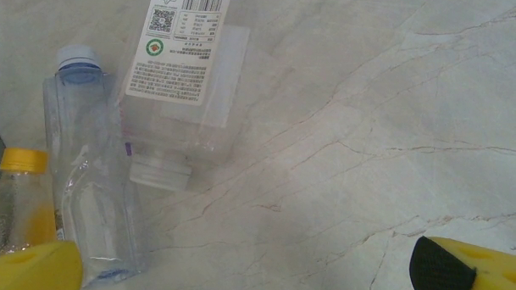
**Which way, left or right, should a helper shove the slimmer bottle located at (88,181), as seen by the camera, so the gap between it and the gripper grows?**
Left

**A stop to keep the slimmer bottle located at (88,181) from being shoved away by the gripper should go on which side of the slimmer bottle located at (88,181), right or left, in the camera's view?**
Left

